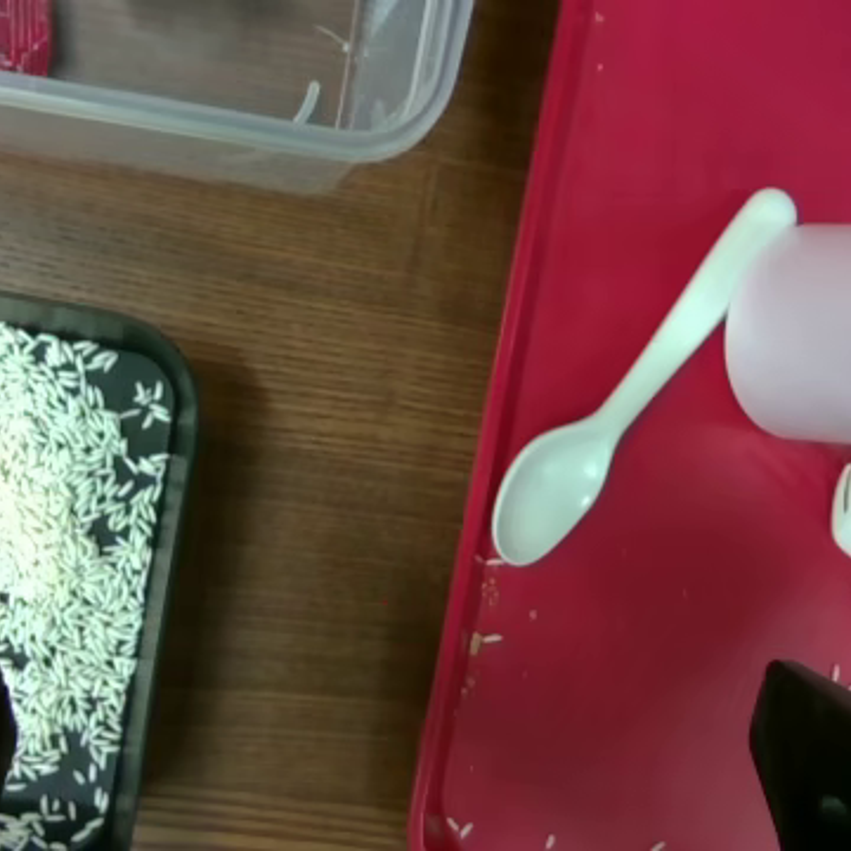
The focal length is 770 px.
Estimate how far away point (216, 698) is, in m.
0.256
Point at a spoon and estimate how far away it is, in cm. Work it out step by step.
Location: (559, 471)
Edge pixels: (500, 553), (772, 190)
Apparent size = √((772 − 500)² + (553 − 190)²) = 454 px
Actual size ≈ 15.7 cm
Distance from the camera = focal length × actual size ÷ apparent size = 770 × 15.7 ÷ 454 = 26.6 cm
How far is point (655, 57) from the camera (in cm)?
26.0
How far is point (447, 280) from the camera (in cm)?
25.7
